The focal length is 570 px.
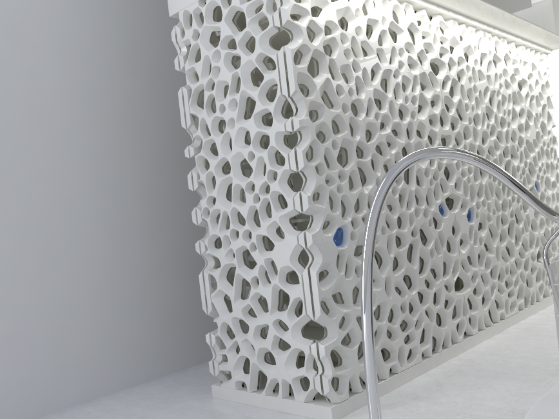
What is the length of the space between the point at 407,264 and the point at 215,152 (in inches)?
71.5

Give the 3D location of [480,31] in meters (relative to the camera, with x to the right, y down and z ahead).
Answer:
(2.10, -1.85, 5.98)

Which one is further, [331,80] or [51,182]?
[51,182]

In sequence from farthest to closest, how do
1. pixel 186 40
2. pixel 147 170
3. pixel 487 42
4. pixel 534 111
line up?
pixel 534 111 → pixel 487 42 → pixel 147 170 → pixel 186 40

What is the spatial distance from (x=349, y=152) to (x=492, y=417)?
6.64ft

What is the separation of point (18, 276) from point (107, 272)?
0.78 m

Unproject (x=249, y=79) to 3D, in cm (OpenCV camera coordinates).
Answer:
(-22, -93, 414)

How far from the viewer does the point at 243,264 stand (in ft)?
14.2

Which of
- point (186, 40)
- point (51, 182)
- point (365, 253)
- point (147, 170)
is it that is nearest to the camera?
point (365, 253)

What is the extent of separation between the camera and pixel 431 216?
4.93 m

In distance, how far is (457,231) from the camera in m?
5.30

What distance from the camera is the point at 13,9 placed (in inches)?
189

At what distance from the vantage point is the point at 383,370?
13.9ft

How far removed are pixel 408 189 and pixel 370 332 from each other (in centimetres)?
220

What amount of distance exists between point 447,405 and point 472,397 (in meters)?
0.22

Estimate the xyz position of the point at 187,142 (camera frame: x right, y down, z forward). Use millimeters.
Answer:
(-951, -692, 5963)

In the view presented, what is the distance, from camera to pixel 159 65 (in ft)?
19.0

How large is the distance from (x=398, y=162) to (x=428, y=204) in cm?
248

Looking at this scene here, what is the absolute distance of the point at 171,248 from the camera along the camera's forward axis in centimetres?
570

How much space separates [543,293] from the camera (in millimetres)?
6619

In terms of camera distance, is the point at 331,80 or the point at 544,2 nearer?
the point at 331,80

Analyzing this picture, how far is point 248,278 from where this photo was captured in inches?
167

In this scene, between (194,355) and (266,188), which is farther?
(194,355)
